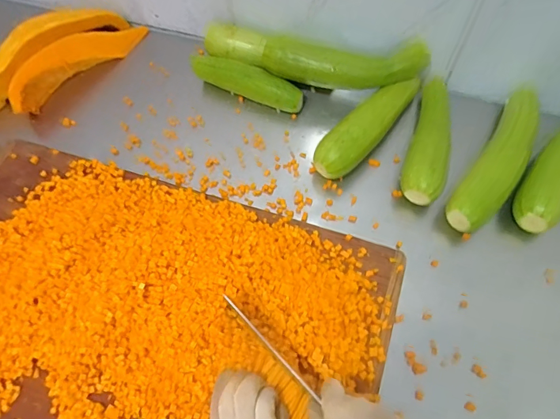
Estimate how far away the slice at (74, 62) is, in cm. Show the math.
Edges: (13, 111), (146, 27)
Actual size ≈ 29.2 cm
Size in pixels = √((146 - 13)² + (111 - 27)²) = 157 px
Focal length ≈ 400 px
Distance from the camera = focal length × actual size / size in pixels = 400 × 29.2 / 157 = 74.4 cm
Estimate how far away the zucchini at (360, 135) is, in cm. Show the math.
Edges: (318, 173), (418, 77)
Actual size ≈ 23.1 cm
Size in pixels = √((418 - 318)² + (173 - 77)²) = 139 px
Distance from the camera = focal length × actual size / size in pixels = 400 × 23.1 / 139 = 66.5 cm
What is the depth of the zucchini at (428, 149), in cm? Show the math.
Edges: (445, 84), (414, 204)
Actual size ≈ 19.6 cm
Size in pixels = √((445 - 414)² + (204 - 84)²) = 124 px
Distance from the camera = focal length × actual size / size in pixels = 400 × 19.6 / 124 = 63.2 cm
